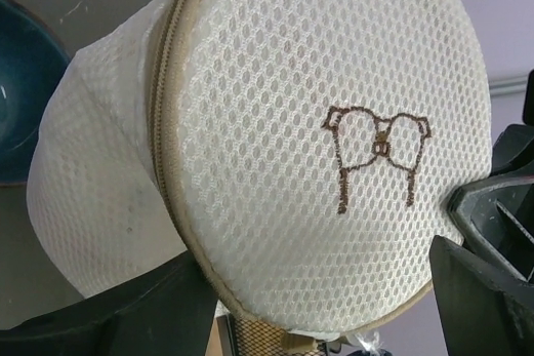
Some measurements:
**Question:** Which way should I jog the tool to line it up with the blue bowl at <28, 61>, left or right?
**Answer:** left

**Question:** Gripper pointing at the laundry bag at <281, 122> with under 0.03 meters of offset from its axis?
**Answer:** no

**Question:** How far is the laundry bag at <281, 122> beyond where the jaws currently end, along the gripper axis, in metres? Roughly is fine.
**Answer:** 0.02 meters

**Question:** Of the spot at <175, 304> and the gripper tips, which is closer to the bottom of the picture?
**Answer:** the spot at <175, 304>

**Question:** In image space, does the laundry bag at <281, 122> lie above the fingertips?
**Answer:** yes

